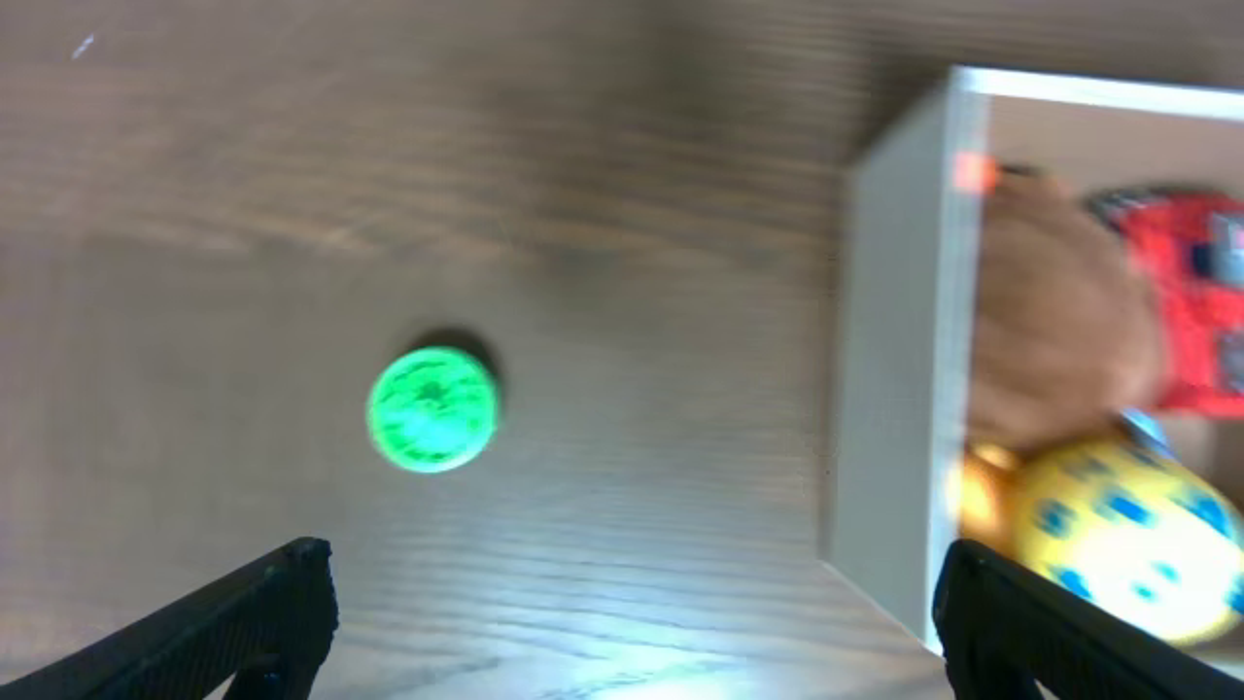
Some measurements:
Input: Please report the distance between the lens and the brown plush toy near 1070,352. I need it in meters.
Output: 0.212
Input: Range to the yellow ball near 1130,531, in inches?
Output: 7.7
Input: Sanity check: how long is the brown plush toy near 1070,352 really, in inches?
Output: 3.3
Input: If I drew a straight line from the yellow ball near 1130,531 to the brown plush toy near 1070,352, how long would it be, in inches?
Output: 2.3
